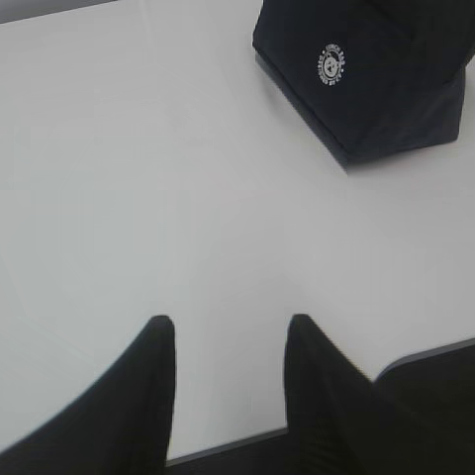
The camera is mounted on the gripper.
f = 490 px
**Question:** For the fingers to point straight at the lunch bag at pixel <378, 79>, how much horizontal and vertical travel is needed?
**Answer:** 0.119 meters right and 0.042 meters up.

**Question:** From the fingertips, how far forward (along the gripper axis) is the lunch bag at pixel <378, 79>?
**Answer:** About 0.302 meters.

